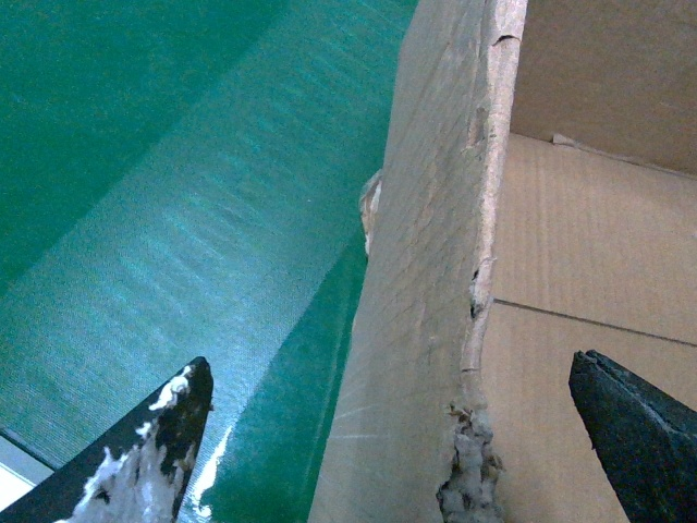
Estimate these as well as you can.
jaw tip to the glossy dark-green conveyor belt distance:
26.3 cm
